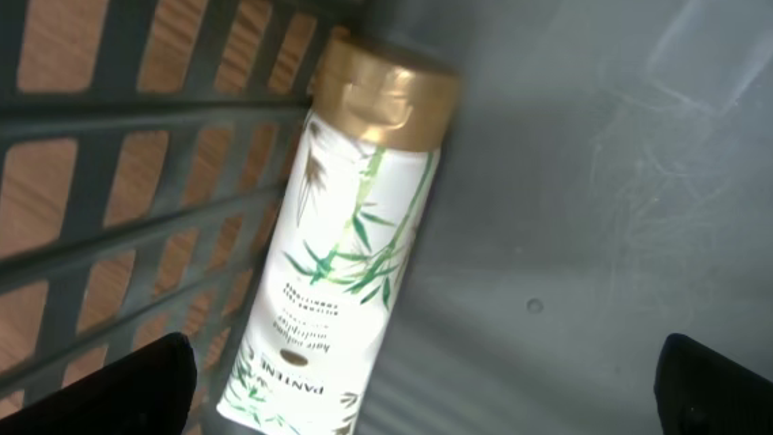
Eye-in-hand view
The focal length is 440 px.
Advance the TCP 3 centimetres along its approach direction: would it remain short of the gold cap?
Yep.
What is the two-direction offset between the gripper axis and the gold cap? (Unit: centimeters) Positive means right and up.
(-0.9, +4.2)
